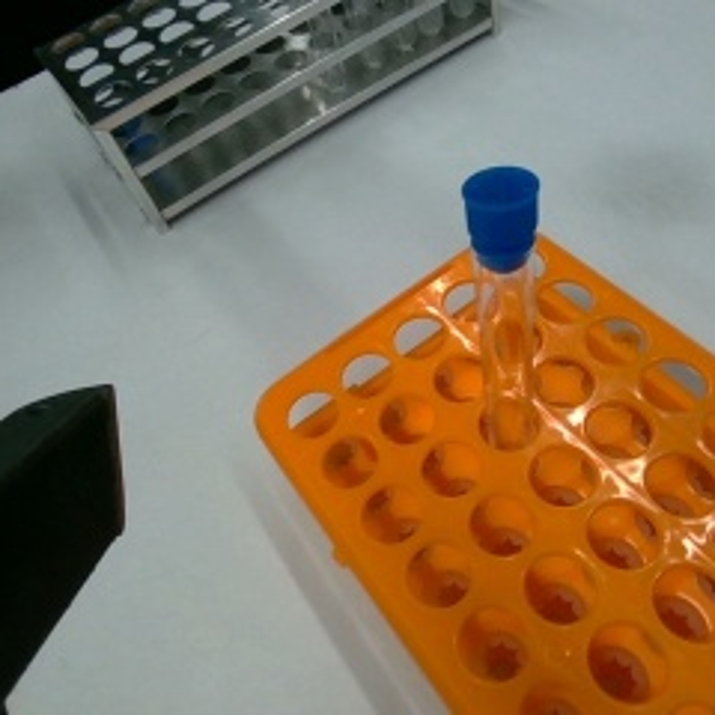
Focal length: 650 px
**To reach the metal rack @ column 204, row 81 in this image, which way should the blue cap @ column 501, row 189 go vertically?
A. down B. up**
B.

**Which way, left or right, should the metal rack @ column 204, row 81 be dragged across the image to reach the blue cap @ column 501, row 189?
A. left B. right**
B.

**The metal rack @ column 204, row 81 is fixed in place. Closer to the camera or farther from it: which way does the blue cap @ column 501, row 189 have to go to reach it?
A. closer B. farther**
B.

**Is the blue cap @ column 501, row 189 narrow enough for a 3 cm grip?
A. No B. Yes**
B.

